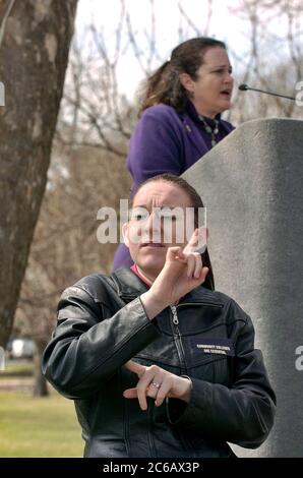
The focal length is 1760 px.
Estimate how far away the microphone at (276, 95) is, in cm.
747.3
